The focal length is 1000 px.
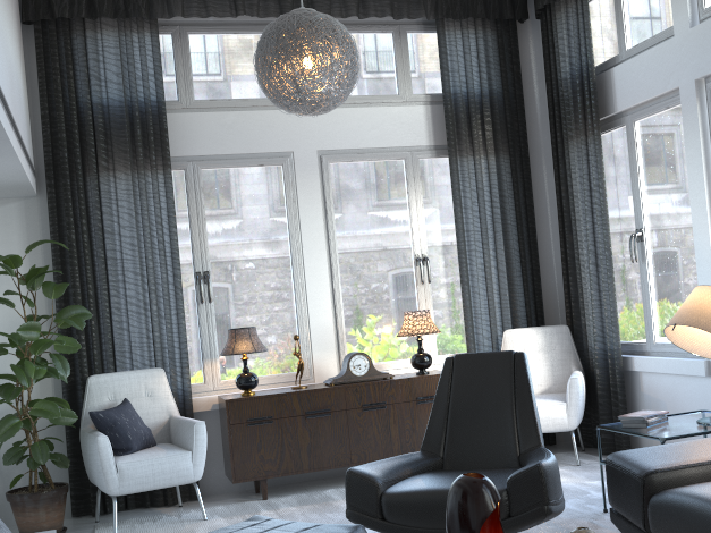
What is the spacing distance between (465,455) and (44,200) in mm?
3175

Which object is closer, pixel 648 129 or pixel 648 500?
pixel 648 500

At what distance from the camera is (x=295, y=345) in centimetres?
605

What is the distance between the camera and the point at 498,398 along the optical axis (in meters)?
4.27

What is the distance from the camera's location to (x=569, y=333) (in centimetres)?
639

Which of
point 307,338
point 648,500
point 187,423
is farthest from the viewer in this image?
point 307,338

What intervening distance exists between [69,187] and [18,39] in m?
0.86

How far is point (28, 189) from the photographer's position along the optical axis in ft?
19.0

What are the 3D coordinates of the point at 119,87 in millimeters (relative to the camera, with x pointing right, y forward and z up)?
(-1383, 6089, 1051)

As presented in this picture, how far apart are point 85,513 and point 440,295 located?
2.57 m

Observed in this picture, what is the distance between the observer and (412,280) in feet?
21.8

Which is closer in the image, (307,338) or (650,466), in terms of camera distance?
(650,466)

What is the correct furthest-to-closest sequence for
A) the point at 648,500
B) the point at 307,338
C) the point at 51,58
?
the point at 307,338
the point at 51,58
the point at 648,500

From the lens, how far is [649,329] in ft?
19.2

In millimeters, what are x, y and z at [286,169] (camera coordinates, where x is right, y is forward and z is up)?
(-434, 6444, 613)

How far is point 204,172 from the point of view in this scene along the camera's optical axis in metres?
6.35

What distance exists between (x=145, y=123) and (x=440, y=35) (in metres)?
1.98

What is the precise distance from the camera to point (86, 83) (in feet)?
19.9

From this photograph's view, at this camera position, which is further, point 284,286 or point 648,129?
point 284,286

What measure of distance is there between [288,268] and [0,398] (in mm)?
1848

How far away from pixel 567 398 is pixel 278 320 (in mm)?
1874

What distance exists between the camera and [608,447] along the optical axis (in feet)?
20.0

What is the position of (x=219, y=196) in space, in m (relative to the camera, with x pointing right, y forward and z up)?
(-0.84, 6.36, 0.43)
